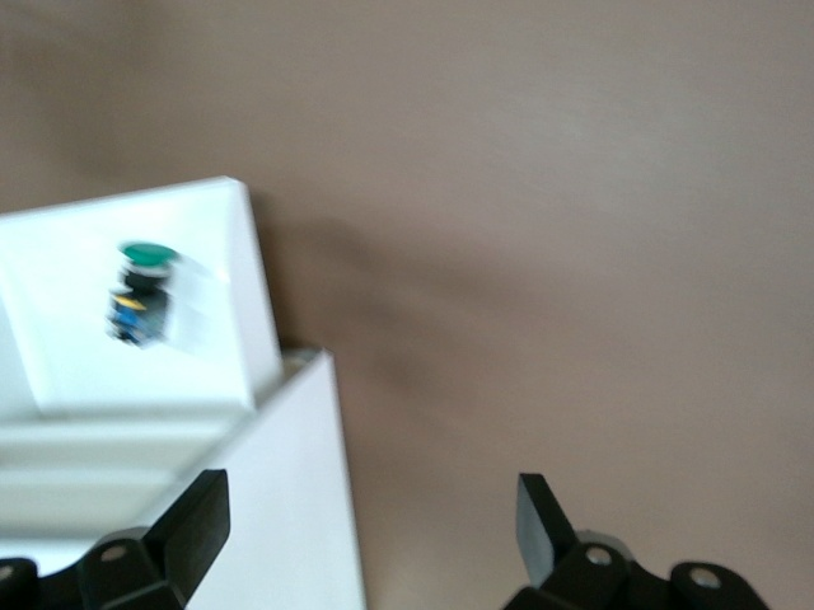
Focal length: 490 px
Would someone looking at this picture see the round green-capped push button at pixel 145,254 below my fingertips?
no
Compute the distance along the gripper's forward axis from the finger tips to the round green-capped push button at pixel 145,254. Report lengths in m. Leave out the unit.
0.245
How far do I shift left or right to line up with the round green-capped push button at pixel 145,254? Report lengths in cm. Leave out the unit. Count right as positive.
-20.1
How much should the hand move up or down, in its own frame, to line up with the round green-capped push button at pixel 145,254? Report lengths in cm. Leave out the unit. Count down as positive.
-7.5
